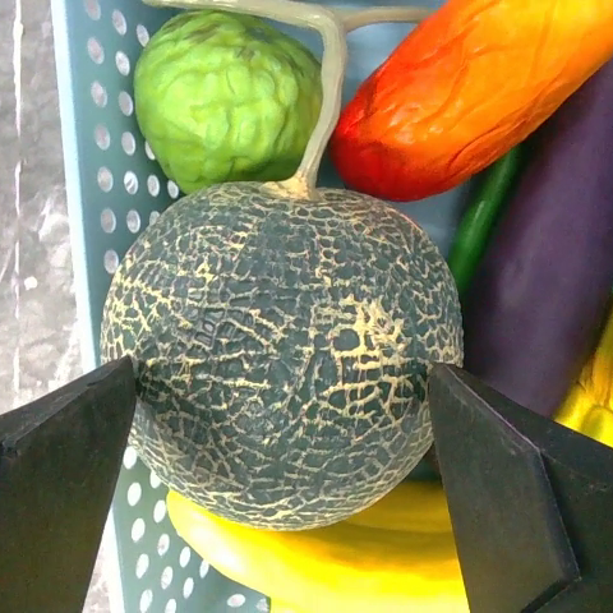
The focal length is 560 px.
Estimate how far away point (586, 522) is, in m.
0.068
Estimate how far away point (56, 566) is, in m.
0.102
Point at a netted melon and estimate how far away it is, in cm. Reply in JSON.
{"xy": [281, 312], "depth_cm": 13.6}
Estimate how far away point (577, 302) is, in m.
0.193
